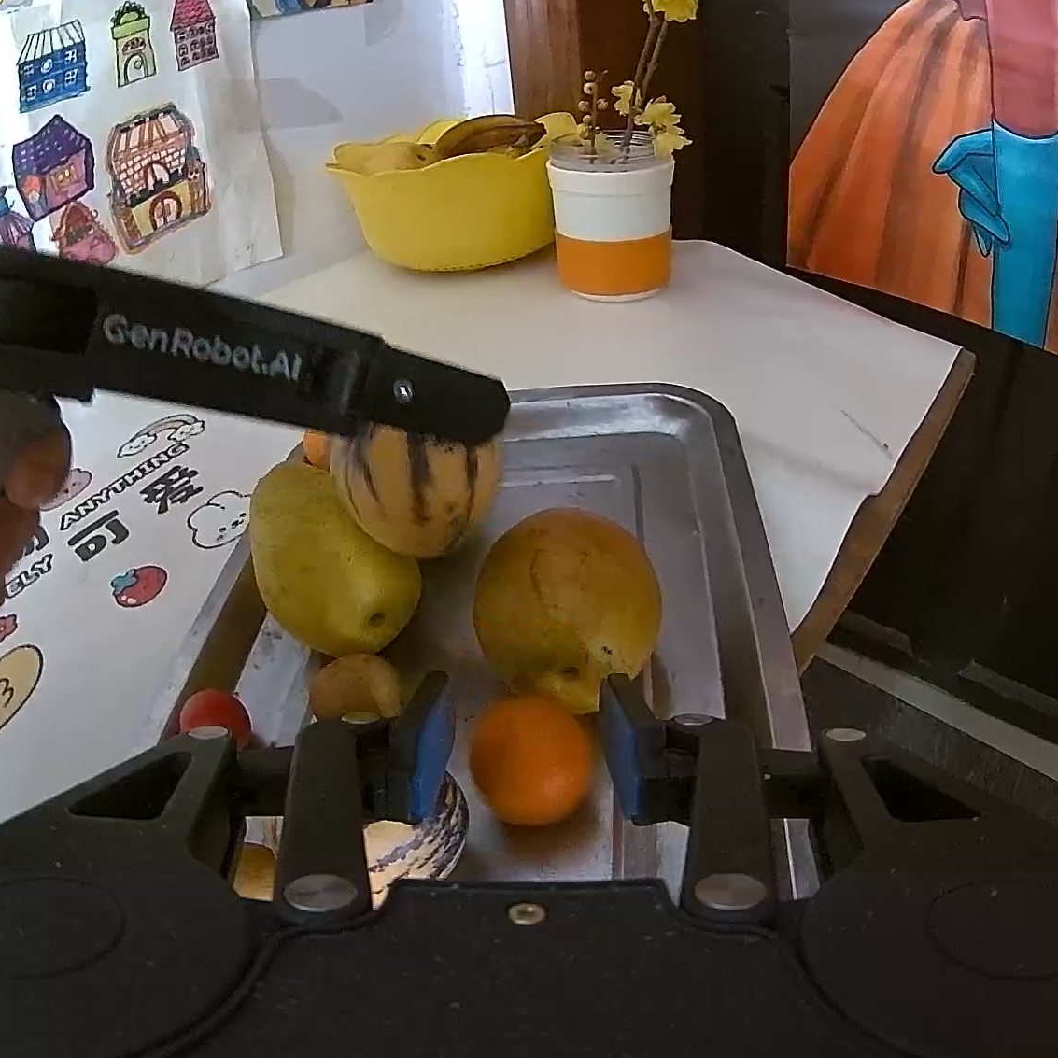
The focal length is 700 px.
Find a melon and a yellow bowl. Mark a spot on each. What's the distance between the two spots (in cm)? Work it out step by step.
Melon: at (417, 492), depth ~ 19.0 cm
Yellow bowl: at (474, 210), depth ~ 45.0 cm
Difference in the image plane ~ 20.9 cm
Depth difference = 45.0 - 19.0 = 26.0 cm
Distance = sqrt(difference in the image plane**2 + depth difference**2) = sqrt(20.9**2 + 26.0**2) = 33.4 cm
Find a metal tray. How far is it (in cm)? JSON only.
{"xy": [656, 458], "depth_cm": 29.6}
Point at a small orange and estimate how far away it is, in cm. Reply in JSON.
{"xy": [531, 750], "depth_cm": 16.7}
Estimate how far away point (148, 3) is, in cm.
34.0
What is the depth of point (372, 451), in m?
0.185
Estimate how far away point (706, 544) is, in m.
0.249
